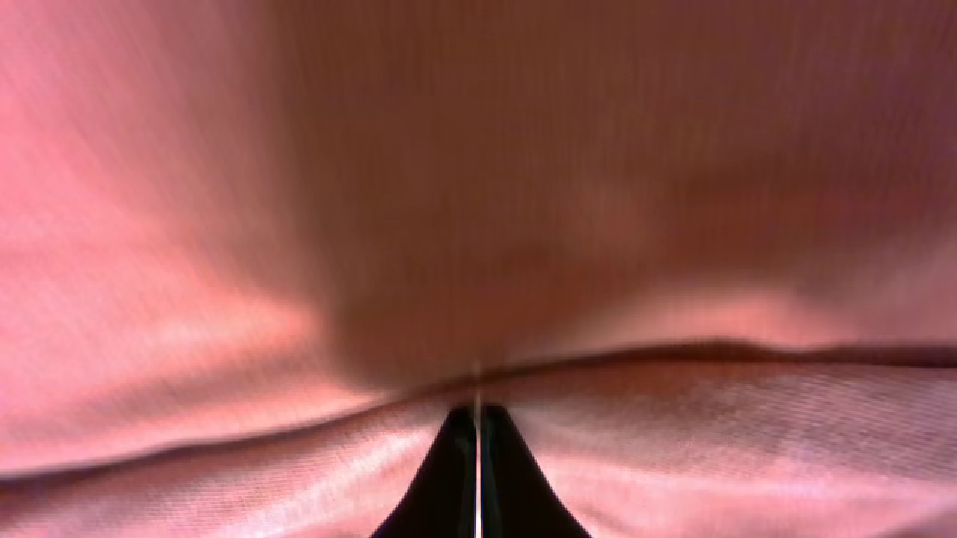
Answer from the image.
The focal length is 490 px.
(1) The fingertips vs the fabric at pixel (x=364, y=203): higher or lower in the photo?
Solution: Lower.
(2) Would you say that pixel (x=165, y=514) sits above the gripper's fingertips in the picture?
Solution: No.
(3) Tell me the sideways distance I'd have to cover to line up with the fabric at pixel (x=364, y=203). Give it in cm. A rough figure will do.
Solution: 2 cm to the left.
